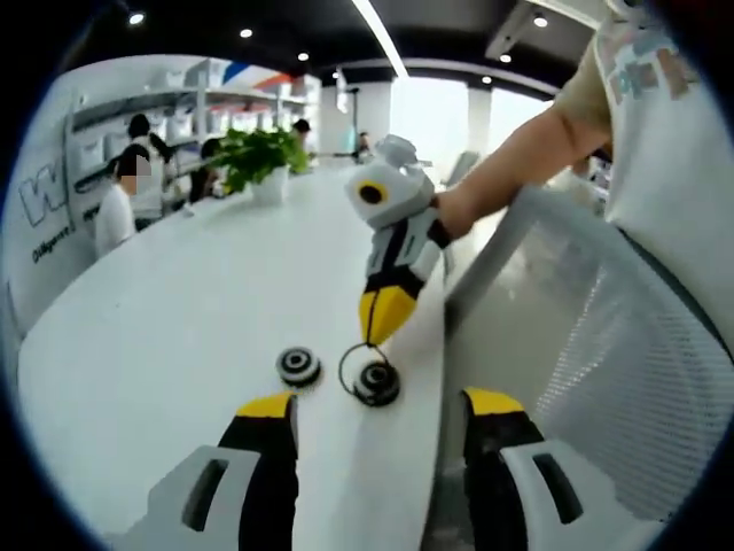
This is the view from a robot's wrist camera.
**Question:** Range to the spot at pixel (530, 184)? Give it in cm. Use a full sentence.
**Answer:** The distance from the camera to the spot at pixel (530, 184) is 23.8 cm.

**Question:** Range to the spot at pixel (173, 301)? Give it in cm. Use a full sentence.
**Answer:** The distance from the camera to the spot at pixel (173, 301) is 31.6 cm.

**Question:** Range to the green plant at pixel (257, 156)? Give it in cm. Use a full sentence.
**Answer:** The distance from the camera to the green plant at pixel (257, 156) is 66.0 cm.

**Question:** Range to the spot at pixel (429, 99)? Give it in cm. Use a full sentence.
**Answer:** The distance from the camera to the spot at pixel (429, 99) is 384.2 cm.

**Question:** Range to the spot at pixel (280, 389)? Give it in cm. Use a full sentence.
**Answer:** The distance from the camera to the spot at pixel (280, 389) is 21.0 cm.

**Question:** Range to the spot at pixel (492, 400)? Give it in cm. Use a full sentence.
**Answer:** The distance from the camera to the spot at pixel (492, 400) is 8.8 cm.

**Question:** how far away is the spot at pixel (401, 480) from the camera in this shot
Give it in cm. Use a full sentence.
**Answer:** The distance between the lens and the spot at pixel (401, 480) is 14.2 cm.

